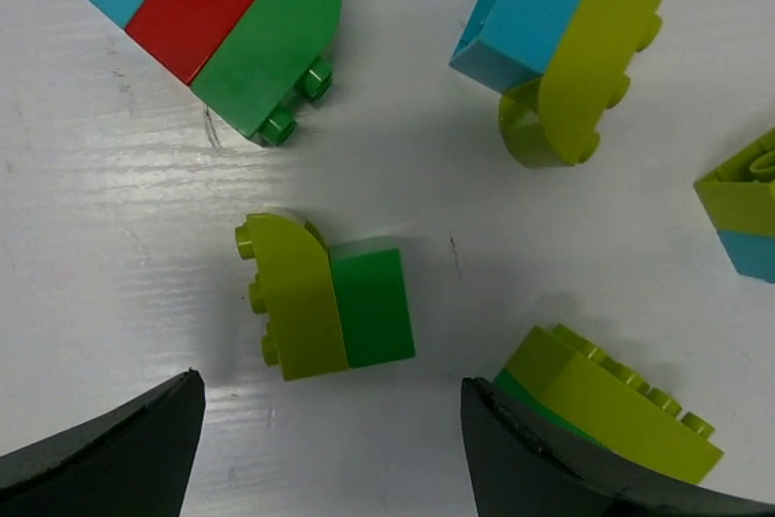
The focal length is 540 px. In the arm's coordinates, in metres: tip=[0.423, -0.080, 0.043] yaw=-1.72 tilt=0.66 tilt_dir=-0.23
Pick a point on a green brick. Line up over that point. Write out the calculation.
Green brick: at (368, 268)
Going straight down, the gripper lands at: (330, 380)
Offset right in the picture ≈ 0.010 m
Offset up in the picture ≈ 0.032 m
Picture right, in the arm's axes = (cos(yaw), sin(yaw)) = (cos(-1.72), sin(-1.72)) = (-0.149, -0.989)
Picture up, in the arm's axes = (-sin(yaw), cos(yaw)) = (0.989, -0.149)
Move = offset right × picture right + offset up × picture up = 0.010 × (-0.149, -0.989) + 0.032 × (0.989, -0.149) = (0.030, -0.015) m
Target = tip + move = (0.423, -0.080) + (0.030, -0.015) = (0.453, -0.095) m
Length of the move = √(0.030² + (-0.015)²) = 0.034 m
Lined up before the move (within 0.02 m)? 0.034 ≥ 0.02, so no
